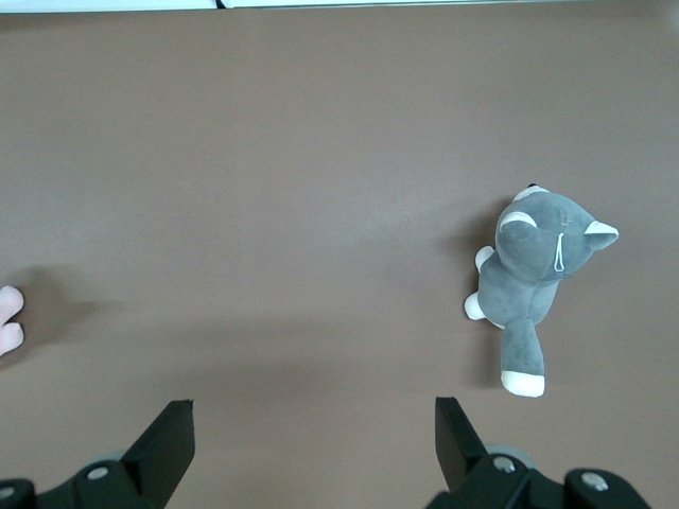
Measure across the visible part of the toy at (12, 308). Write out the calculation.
Physical span ≈ 9.2 cm
Edges: (12, 286), (12, 349)
Span in the image = 349 - 286 = 63 px
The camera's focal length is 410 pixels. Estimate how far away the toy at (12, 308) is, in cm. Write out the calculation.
Depth = focal length · physical span / span in the image = 410 · 9.2 / 63 = 59.9 cm
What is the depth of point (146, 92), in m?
0.624
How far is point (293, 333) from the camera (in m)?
0.626
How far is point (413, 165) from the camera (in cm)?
62.8
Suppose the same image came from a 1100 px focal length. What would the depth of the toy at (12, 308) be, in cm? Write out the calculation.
Depth = focal length · physical span / span in the image = 1100 · 9.2 / 63 = 160.6 cm
